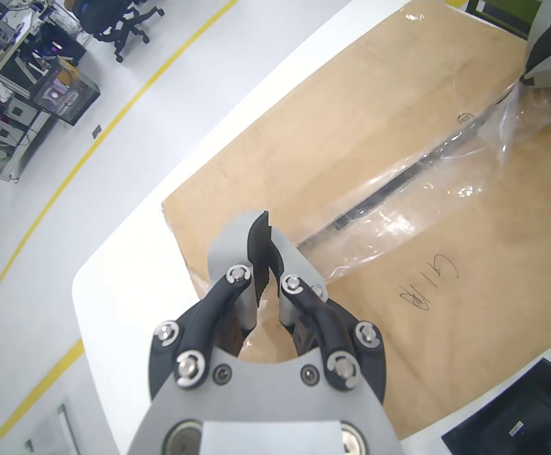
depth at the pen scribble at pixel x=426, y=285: 119 millimeters
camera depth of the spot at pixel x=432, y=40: 144 millimeters
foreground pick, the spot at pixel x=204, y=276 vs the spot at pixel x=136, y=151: The spot at pixel x=204, y=276
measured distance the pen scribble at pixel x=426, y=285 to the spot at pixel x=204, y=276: 157 millimeters
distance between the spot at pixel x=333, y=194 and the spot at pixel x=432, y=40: 147 millimeters
